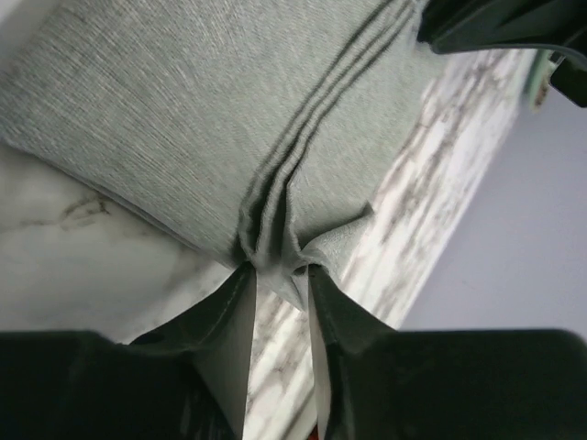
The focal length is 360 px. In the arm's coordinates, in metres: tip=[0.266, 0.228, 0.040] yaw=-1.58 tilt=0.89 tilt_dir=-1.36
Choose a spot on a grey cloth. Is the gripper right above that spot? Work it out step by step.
Grey cloth: pixel (248, 123)
Spot straight below the gripper: (261, 257)
Gap right in the image ≈ 0.011 m (measured in the arm's xy plane; from this camera angle, the point appears left of the landing spot)
Gap up in the image ≈ 0.054 m
Image right, in the arm's axes = (cos(yaw), sin(yaw)) = (cos(-1.58), sin(-1.58)) = (-0.009, -1.000)
Image up, in the arm's axes = (-sin(yaw), cos(yaw)) = (1.000, -0.009)
Move = gap right × image right + gap up × image up = 0.011 × (-0.009, -1.000) + 0.054 × (1.000, -0.009) = (0.054, -0.011) m
Target = tip + move = (0.266, 0.228) + (0.054, -0.011) = (0.320, 0.217) m
Length of the move = √(0.054² + (-0.011)²) = 0.055 m
Lined up (within 0.02 m)? 0.055 ≥ 0.02, so no
